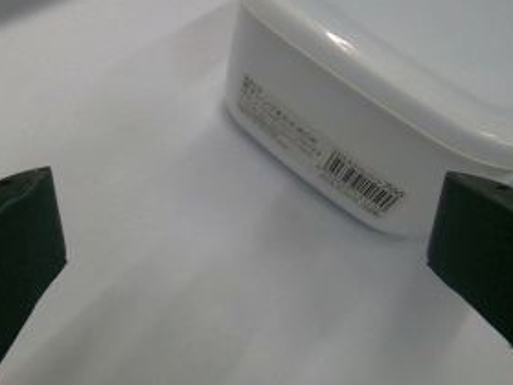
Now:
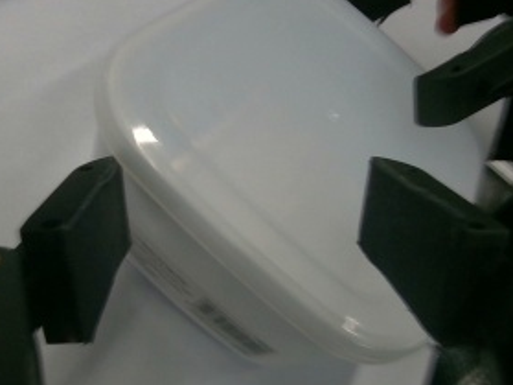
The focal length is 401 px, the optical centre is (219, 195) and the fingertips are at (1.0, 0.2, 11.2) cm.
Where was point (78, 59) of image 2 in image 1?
[213, 5]
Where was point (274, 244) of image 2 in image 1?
[408, 69]
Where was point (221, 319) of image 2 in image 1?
[350, 173]
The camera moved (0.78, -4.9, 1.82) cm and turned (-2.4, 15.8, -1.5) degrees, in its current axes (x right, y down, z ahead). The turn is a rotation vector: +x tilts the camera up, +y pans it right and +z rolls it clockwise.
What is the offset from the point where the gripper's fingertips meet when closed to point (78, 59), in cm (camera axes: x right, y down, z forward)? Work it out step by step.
In image 1: (213, 5)
Lens distortion: small
Corrected for the turn = (213, 5) rotated by (2.4, -15.8, 1.5) degrees = (103, -26)
Parallax in y = -26 - 59 = -85 px
Pixels from centre = -26 - 195 = -221 px
Depth = (focal length · move down - pixels from centre · move ahead) / parallax = (401 · (-4.9) - (-221) · 1.82) / (-85) = (-1964.9 - (-402.22)) / (-85) = -1562.68 / (-85) = 18.4 cm
Right of the camera = (x - centre x) · depth / focal length = (78 - 219) · 18.4 / 401 = -6.5 cm
Down from the camera = (y - centre y) · depth / focal length = (59 - 195) · 18.4 / 401 = -6.2 cm
Offset = (right, down, depth) - fingertips = (-6.5, -6.2, 18.4) - (1.0, 0.2, 11.2) = (-7.5, -6.4, 7.2) cm
Between the fingers? no
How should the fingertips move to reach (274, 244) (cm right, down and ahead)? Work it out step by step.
In image 1: (408, 69)
Lens distortion: small
Corrected for the turn = (408, 69) rotated by (2.4, -15.8, 1.5) degrees = (290, 65)
Parallax in y = 65 - 244 = -179 px
Pixels from centre = 65 - 195 = -130 px
Depth = (focal length · move down - pixels from centre · move ahead) / parallax = (401 · (-4.9) - (-130) · 1.82) / (-179) = (-1964.9 - (-236.6)) / (-179) = -1728.3 / (-179) = 9.7 cm
Right of the camera = (x - centre x) · depth / focal length = (274 - 219) · 9.7 / 401 = 1.3 cm
Down from the camera = (y - centre y) · depth / focal length = (244 - 195) · 9.7 / 401 = 1.2 cm
Offset = (right, down, depth) - fingertips = (1.3, 1.2, 9.7) - (1.0, 0.2, 11.2) = (0.3, 1.0, -1.5) cm
Between the fingers? yes
